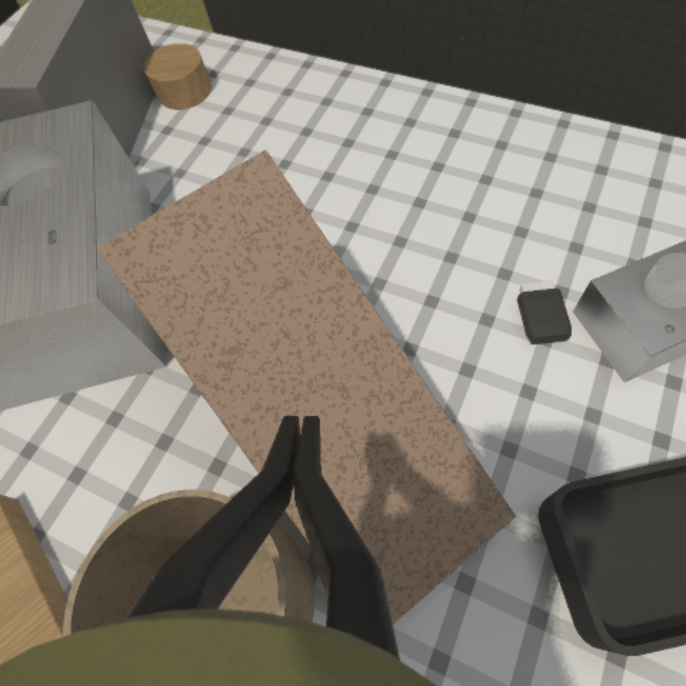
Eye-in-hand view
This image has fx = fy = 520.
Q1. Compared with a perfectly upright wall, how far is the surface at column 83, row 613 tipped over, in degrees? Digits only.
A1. 0

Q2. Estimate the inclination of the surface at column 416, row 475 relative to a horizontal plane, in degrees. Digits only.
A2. 28

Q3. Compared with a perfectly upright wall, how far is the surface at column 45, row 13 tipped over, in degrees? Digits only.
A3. 90

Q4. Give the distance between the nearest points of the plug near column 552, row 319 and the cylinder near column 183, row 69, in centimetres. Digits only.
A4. 29

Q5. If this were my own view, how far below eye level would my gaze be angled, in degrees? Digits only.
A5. 63

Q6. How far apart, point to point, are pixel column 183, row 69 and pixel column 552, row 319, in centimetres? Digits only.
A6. 32

